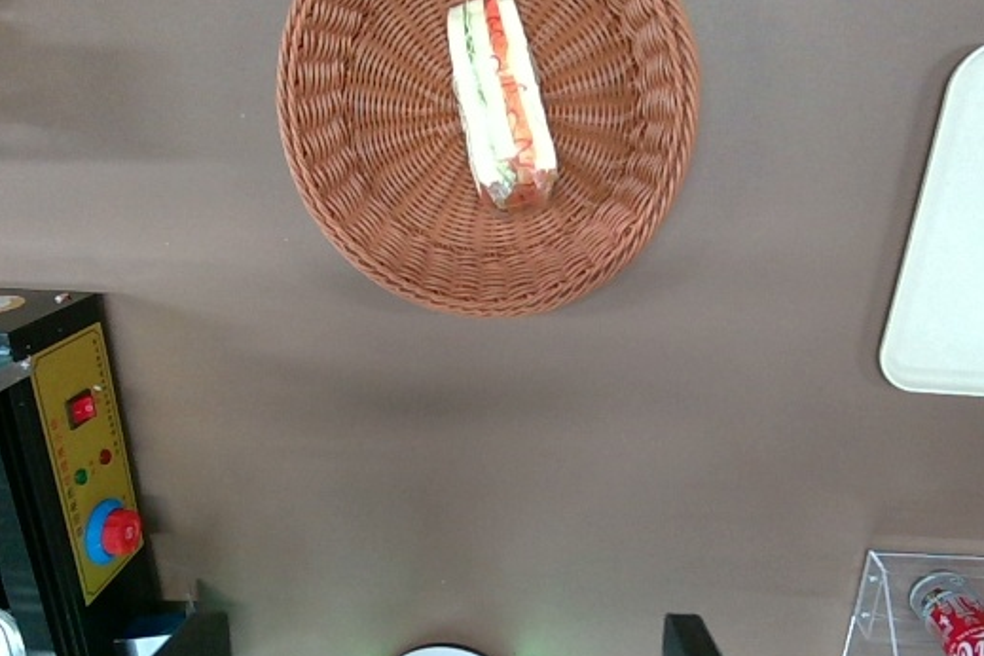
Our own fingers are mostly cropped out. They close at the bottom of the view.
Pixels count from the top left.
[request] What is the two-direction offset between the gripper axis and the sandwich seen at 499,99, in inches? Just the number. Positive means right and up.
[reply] [0.4, 7.2]
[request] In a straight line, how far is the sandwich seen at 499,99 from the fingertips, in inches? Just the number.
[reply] 15.2
